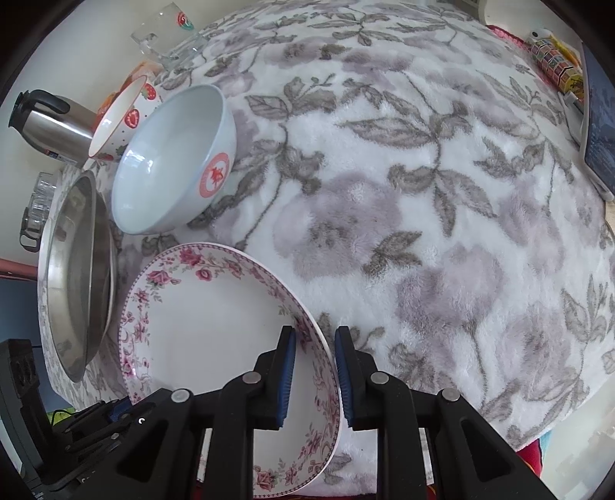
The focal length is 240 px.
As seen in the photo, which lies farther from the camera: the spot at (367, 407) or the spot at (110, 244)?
the spot at (110, 244)
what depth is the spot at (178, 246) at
5.1 inches
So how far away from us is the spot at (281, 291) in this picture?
4.6 inches
